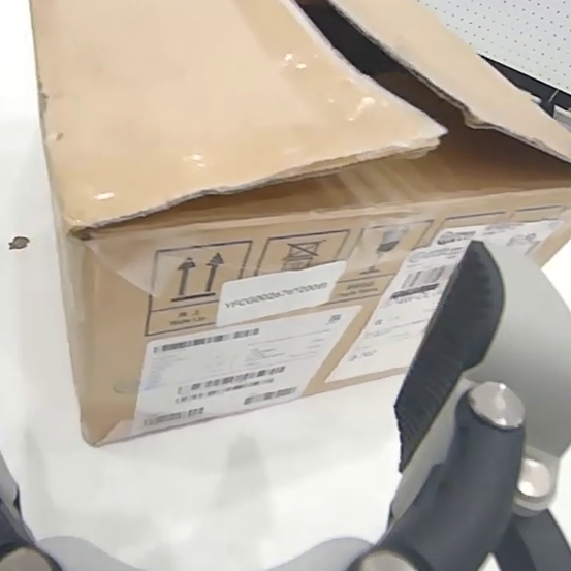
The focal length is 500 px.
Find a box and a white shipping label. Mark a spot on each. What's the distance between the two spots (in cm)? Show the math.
Box: pixel (217, 274), depth ≈ 17.7 cm
White shipping label: pixel (208, 373), depth ≈ 23.6 cm
Offset in the image plane ≈ 5.2 cm
Depth offset = 23.6 − 17.7 = 5.9 cm
Total distance = √(offset in the image plane² + depth offset²) = √(5.2² + 5.9²) = 7.9 cm
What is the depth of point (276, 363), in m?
0.252
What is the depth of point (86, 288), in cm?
16.5
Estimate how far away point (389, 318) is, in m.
0.252
